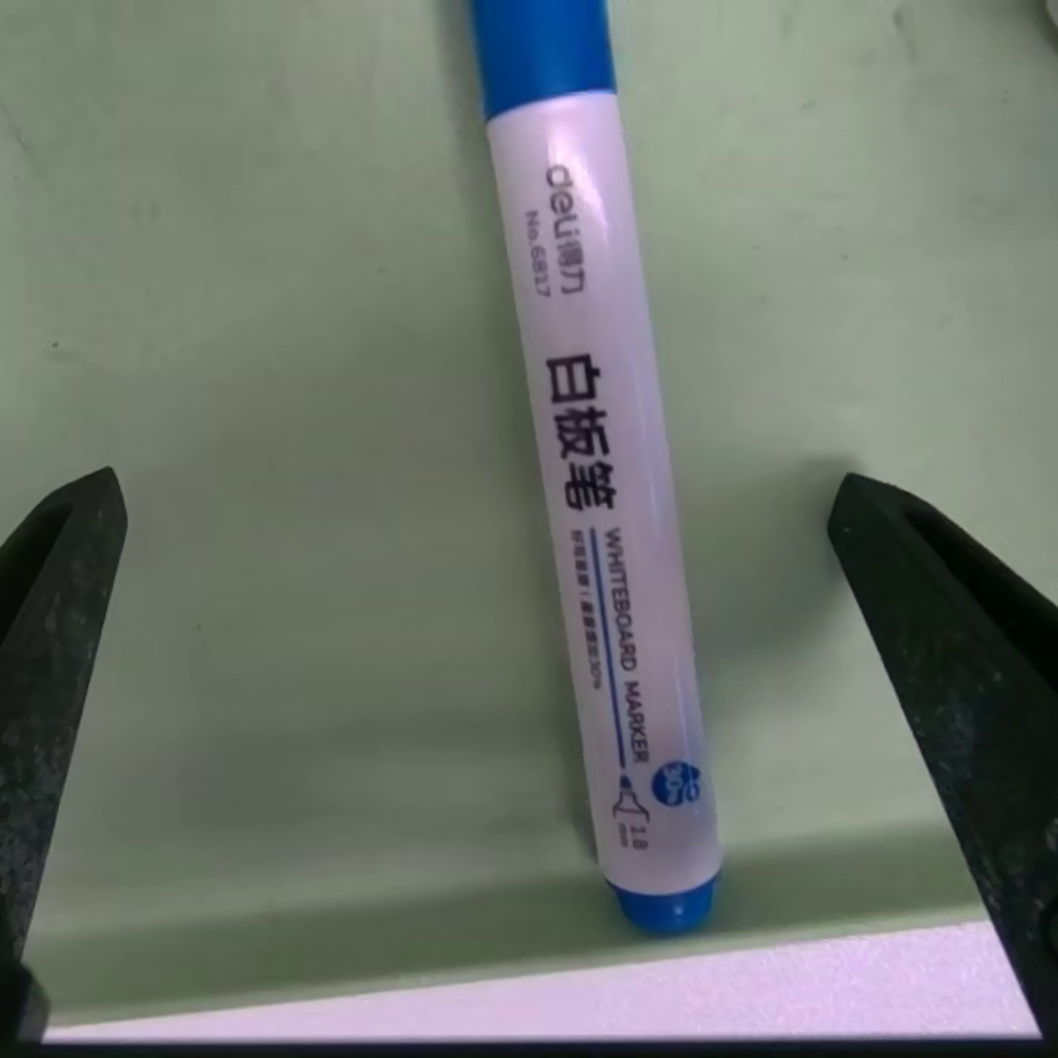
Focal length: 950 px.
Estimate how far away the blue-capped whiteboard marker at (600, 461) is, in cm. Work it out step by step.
Actual size ≈ 1.5 cm
Edge pixels: (543, 470), (667, 452)
Size in pixels = √((667 - 543)² + (470 - 452)²) = 125 px
Distance from the camera = focal length · actual size / size in pixels = 950 · 1.5 / 125 = 11.4 cm
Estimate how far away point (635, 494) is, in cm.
11.5
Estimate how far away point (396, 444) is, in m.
0.130
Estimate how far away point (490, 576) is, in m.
0.134
